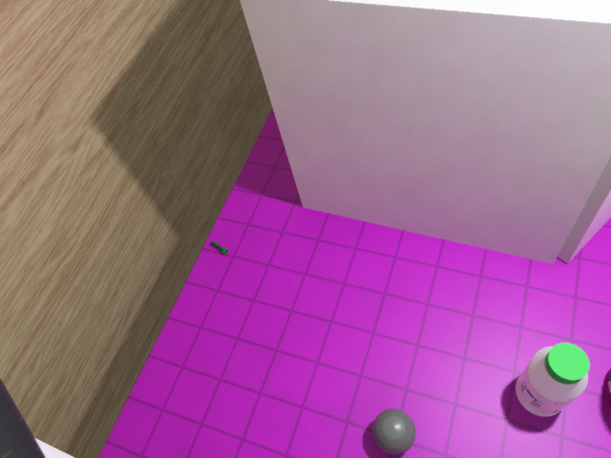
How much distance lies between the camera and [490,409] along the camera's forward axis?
1.580 feet

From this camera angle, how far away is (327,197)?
0.599 metres

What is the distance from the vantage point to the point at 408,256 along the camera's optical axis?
0.581 meters

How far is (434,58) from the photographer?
376mm

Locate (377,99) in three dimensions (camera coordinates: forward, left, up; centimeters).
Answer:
(43.4, -6.2, 11.2)

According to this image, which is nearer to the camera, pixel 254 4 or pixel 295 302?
pixel 254 4

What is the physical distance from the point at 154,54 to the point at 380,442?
672mm

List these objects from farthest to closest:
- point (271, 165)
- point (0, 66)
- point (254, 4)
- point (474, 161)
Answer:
point (271, 165) > point (0, 66) > point (474, 161) > point (254, 4)

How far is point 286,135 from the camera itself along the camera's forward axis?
20.63 inches

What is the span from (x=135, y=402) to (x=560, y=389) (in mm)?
419

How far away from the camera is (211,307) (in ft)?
1.932

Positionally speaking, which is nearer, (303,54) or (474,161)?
(303,54)

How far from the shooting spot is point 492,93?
1.262ft

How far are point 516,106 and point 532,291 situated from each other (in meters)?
0.233

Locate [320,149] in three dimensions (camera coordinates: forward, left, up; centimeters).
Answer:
(52.4, -1.5, 8.3)

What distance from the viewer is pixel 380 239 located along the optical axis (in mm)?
599

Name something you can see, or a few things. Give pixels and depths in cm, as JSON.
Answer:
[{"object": "bottle", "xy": [553, 379], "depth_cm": 40.7}, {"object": "ball", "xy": [394, 431], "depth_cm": 44.9}]

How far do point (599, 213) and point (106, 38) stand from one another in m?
0.657
